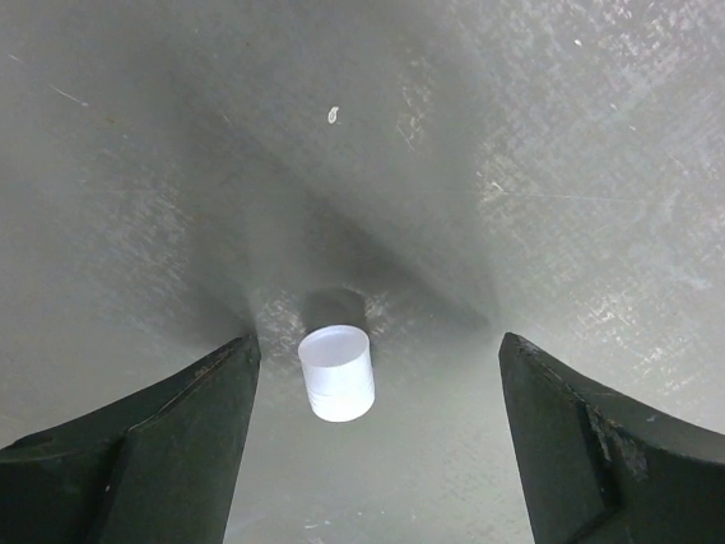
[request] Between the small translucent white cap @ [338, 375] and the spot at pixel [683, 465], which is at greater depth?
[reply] Measured from the camera, the farther of the small translucent white cap @ [338, 375] and the spot at pixel [683, 465] is the small translucent white cap @ [338, 375].
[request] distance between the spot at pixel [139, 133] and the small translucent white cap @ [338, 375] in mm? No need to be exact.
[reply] As the crow flies, the spot at pixel [139, 133] to the small translucent white cap @ [338, 375] is 79 mm.
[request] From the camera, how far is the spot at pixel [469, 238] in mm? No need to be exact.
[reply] The z-distance from the camera to the spot at pixel [469, 238] is 139 mm.
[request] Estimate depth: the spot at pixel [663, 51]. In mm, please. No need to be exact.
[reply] Seen from the camera, the spot at pixel [663, 51] lies at a depth of 118 mm.
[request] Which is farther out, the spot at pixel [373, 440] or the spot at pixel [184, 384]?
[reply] In terms of distance to the camera, between the spot at pixel [373, 440] and the spot at pixel [184, 384] the larger belongs to the spot at pixel [373, 440].
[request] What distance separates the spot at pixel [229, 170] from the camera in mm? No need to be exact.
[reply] By my estimate, the spot at pixel [229, 170] is 126 mm from the camera.
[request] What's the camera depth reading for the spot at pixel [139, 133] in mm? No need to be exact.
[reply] From the lens, the spot at pixel [139, 133] is about 120 mm away.
